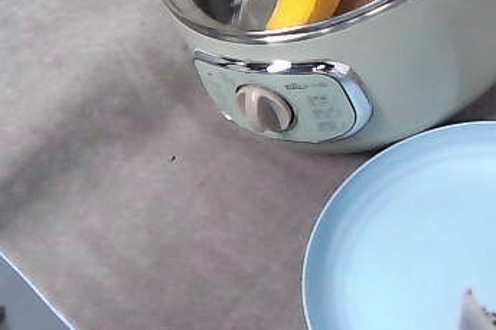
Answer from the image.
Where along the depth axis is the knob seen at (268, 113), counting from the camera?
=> About 0.412 m
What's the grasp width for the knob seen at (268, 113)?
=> About 0.040 m
